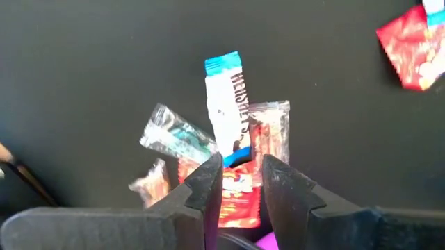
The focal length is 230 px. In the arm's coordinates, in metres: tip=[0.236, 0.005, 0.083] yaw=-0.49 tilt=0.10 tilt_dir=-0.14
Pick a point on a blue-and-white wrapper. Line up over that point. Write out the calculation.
Blue-and-white wrapper: pixel (226, 98)
Going straight down, the gripper lands at: (226, 119)
Offset right in the picture ~ 0.000 m
Offset up in the picture ~ 0.018 m
Picture right, in the arm's axes = (cos(yaw), sin(yaw)) = (cos(-0.49), sin(-0.49)) = (0.882, -0.471)
Picture up, in the arm's axes = (-sin(yaw), cos(yaw)) = (0.471, 0.882)
Move = offset right * picture right + offset up * picture up = 0.000 * (0.882, -0.471) + 0.018 * (0.471, 0.882) = (0.008, 0.016) m
Goal = tip + move = (0.236, 0.005) + (0.008, 0.016) = (0.244, 0.021) m
Distance to move = sqrt(0.008**2 + 0.016**2) = 0.018 m
Already lined up (within 0.02 m)? 0.018 < 0.02, so yes
